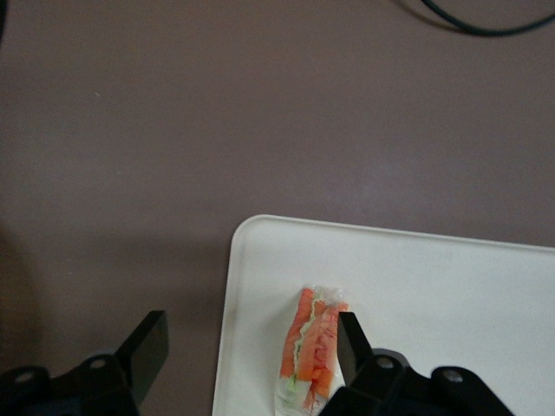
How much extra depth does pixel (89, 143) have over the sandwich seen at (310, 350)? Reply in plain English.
It's 8.3 cm farther away.
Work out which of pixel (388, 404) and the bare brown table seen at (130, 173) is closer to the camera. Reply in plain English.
That's pixel (388, 404).
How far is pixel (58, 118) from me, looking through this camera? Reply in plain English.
Around 36.5 cm.
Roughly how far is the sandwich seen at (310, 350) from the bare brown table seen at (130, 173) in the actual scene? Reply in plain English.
25.9 cm or so.
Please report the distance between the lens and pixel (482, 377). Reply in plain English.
Roughly 35.3 cm.
